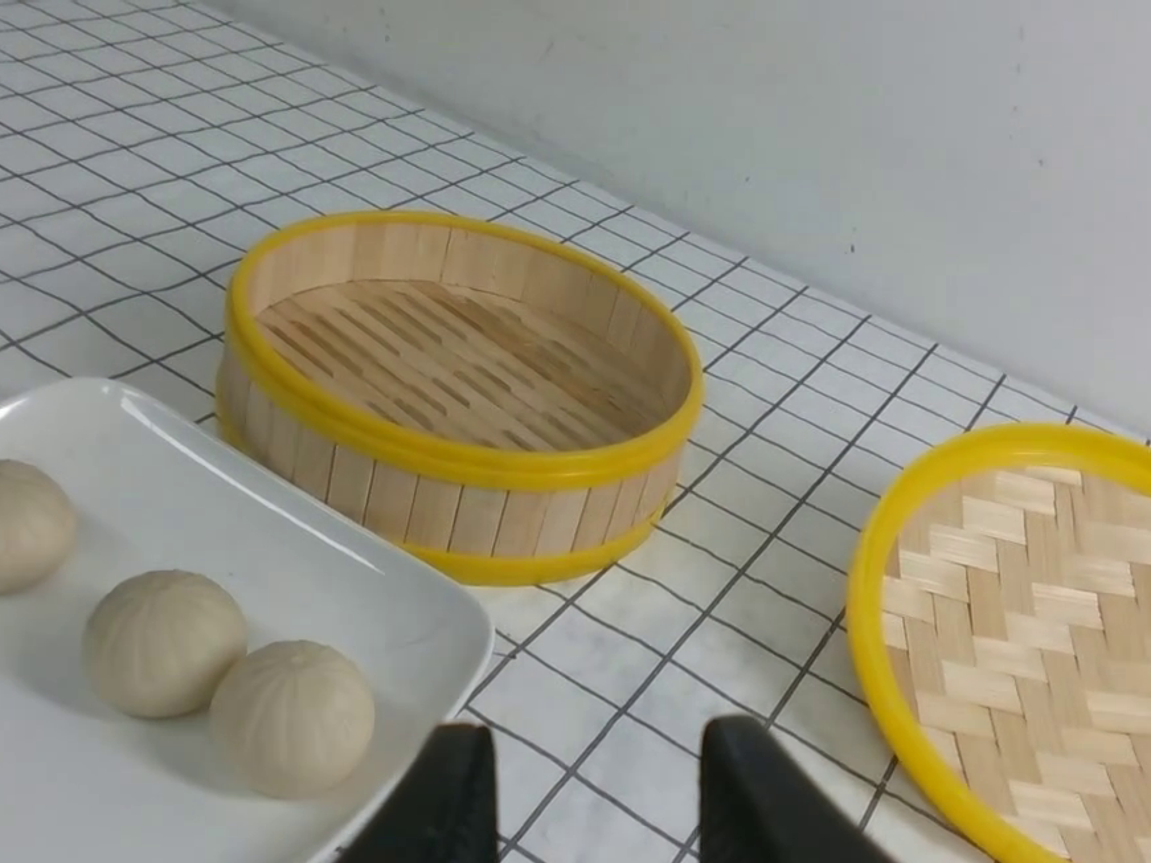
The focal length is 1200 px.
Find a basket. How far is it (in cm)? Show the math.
Location: (461, 385)
Opposite edges: (245, 258), (667, 500)
Apparent size = sqrt((667 - 245)^2 + (500 - 258)^2) = 486 px
Physical size ≈ 22.4 cm
Depth = focal length * physical size / apparent size = 1200 * 22.4 / 486 = 55.3 cm
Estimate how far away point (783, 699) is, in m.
0.487
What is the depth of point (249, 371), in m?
0.501
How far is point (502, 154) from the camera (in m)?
0.906
